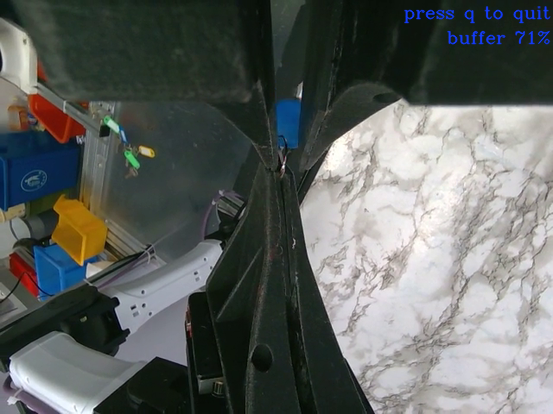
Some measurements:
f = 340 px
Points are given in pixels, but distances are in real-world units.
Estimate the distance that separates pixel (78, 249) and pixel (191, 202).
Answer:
438 mm
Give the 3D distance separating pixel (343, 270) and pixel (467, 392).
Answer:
303 mm
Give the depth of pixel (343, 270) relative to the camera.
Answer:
649 mm
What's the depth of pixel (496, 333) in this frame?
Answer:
545 mm
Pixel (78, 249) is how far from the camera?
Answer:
970 mm
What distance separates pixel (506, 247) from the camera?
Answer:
501 mm
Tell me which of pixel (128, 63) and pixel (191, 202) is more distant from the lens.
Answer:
pixel (191, 202)
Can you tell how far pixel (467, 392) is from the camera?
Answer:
599 mm
